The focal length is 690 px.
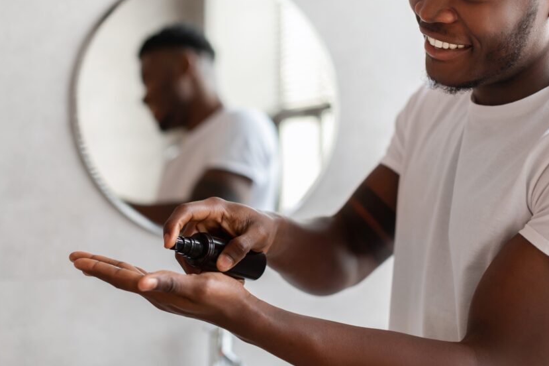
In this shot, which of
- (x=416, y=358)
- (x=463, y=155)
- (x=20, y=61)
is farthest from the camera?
(x=20, y=61)

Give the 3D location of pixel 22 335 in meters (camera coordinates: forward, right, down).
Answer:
(1.49, -0.54, 0.33)

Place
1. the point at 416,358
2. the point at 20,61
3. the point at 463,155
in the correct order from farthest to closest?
the point at 20,61, the point at 463,155, the point at 416,358

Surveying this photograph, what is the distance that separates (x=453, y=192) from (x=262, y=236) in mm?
294

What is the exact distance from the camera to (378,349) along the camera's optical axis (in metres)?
0.78

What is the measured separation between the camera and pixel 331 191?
5.59 ft

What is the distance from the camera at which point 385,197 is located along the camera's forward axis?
3.92 feet

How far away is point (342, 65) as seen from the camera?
5.54 feet

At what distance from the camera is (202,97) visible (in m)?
1.58

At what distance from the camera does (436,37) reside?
91 centimetres

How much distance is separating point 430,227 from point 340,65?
724 mm

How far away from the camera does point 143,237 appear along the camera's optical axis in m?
1.56

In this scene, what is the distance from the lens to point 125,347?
1.57 meters

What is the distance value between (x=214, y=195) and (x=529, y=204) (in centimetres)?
83

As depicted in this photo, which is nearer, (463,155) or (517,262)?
(517,262)

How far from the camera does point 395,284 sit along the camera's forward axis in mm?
1162

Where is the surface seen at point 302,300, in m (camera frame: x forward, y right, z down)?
(1.68, 0.07, 0.28)

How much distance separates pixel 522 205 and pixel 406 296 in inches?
12.3

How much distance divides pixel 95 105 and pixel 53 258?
0.34 m

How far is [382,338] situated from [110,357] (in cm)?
94

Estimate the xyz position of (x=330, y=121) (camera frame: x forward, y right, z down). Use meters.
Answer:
(1.68, 0.14, -0.15)

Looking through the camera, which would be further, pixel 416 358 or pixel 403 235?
pixel 403 235
